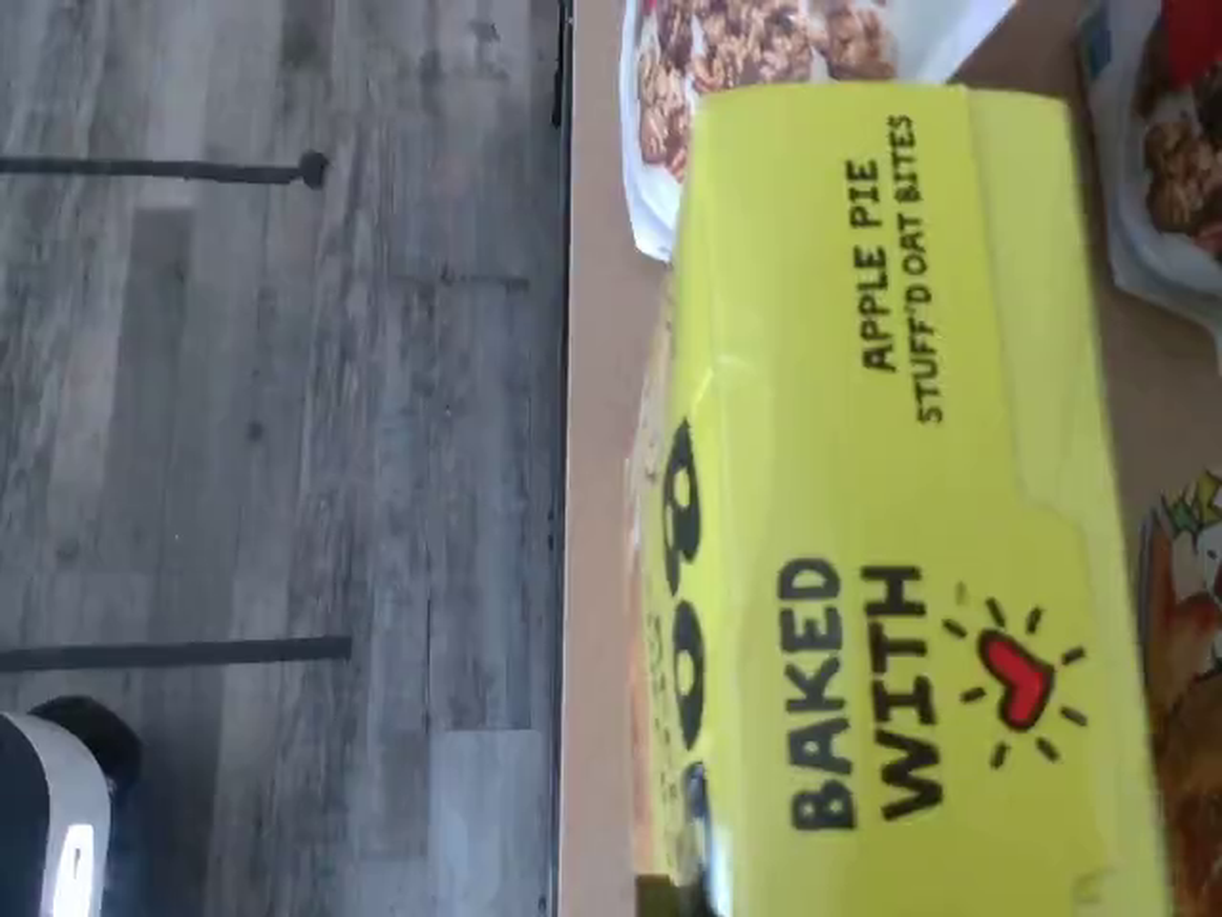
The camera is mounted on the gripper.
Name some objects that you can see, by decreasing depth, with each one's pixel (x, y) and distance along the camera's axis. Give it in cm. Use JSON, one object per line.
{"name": "white robot vacuum", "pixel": [67, 765], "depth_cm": 66.7}
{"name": "granola cereal bag", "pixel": [1152, 69], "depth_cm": 29.4}
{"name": "granola cereal bag", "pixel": [674, 54], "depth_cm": 25.9}

